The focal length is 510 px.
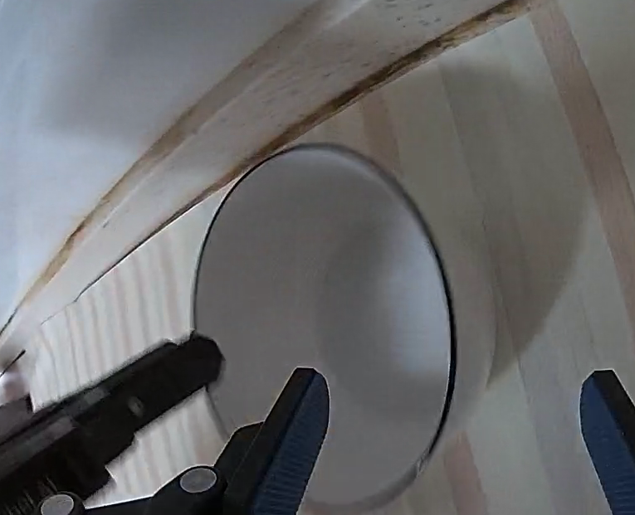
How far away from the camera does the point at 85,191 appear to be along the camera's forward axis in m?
0.279

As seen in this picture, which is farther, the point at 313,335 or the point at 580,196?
the point at 313,335

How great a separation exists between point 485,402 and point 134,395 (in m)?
0.124

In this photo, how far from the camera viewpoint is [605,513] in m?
0.134

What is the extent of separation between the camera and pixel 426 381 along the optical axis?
0.177 meters

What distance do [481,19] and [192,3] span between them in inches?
4.14

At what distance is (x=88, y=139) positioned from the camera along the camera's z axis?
228 mm

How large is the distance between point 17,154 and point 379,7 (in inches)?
7.29

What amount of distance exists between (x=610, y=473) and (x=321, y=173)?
12.4 centimetres

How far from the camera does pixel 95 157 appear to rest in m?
0.245

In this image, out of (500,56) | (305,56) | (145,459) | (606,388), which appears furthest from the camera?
(145,459)

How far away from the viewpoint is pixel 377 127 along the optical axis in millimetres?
201

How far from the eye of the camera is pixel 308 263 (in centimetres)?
19.3

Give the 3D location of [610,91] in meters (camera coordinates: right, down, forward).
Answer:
(0.090, -0.054, 0.137)

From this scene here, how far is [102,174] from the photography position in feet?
0.863

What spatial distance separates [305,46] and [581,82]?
3.94 inches

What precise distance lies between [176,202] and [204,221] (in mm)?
22

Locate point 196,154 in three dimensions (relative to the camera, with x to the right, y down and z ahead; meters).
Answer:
(-0.060, -0.049, 0.242)

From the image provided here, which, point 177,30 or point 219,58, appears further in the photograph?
point 219,58

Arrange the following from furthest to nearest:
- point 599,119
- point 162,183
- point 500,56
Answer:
1. point 162,183
2. point 500,56
3. point 599,119

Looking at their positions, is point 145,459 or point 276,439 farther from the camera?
point 145,459

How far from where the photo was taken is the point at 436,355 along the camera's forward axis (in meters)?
0.175

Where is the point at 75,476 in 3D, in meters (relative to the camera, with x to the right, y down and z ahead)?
(-0.082, 0.068, 0.142)
